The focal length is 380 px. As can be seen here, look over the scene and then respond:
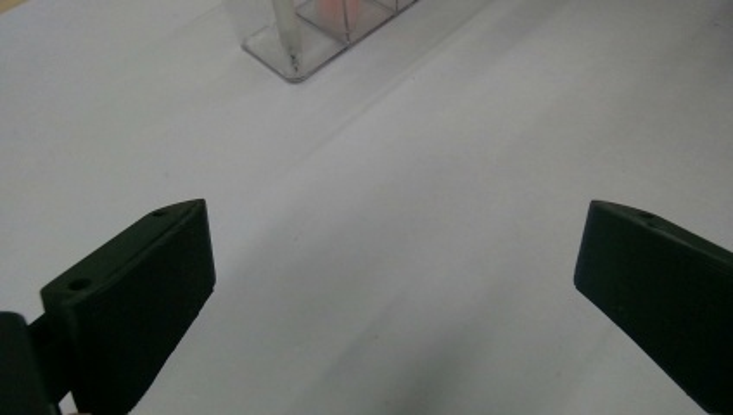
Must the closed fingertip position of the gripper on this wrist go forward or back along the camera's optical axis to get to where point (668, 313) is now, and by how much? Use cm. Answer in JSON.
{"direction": "back", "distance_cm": 4.1}

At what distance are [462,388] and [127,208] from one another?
0.17 metres

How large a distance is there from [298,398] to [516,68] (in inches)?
7.67

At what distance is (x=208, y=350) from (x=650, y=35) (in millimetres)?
278

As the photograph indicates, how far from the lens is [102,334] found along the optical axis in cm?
6.1

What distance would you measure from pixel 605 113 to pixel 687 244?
0.14 meters

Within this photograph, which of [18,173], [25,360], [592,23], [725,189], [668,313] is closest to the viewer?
[25,360]

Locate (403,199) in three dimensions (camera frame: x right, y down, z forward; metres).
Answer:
(0.017, -0.004, 0.171)

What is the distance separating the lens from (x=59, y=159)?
0.656ft

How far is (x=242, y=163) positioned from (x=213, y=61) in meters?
0.09

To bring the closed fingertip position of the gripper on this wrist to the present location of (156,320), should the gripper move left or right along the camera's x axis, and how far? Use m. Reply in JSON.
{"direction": "left", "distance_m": 0.051}

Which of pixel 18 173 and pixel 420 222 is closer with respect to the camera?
pixel 420 222

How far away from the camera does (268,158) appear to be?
0.19 m

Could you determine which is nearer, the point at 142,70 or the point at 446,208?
the point at 446,208

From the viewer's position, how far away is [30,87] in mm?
233

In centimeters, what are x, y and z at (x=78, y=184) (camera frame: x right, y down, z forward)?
(-14.8, -1.2, 19.1)

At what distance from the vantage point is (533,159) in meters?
0.18

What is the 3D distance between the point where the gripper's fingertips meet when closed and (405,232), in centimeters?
5.0

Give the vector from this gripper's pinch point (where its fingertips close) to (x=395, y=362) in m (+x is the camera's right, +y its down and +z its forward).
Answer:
(0.001, 0.049, 0.023)

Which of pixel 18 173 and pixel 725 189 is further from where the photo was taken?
pixel 18 173

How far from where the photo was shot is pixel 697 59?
199mm

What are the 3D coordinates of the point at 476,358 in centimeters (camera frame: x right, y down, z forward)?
(4.0, 5.5, 13.5)

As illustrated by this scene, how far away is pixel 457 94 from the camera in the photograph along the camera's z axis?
0.20 m

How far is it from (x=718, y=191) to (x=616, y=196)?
42 mm

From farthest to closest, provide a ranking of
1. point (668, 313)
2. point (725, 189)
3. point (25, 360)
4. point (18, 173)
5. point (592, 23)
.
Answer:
point (592, 23) > point (18, 173) > point (725, 189) > point (668, 313) > point (25, 360)

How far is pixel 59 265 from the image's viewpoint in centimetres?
16.8

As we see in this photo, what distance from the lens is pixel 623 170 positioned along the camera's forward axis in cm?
16.9
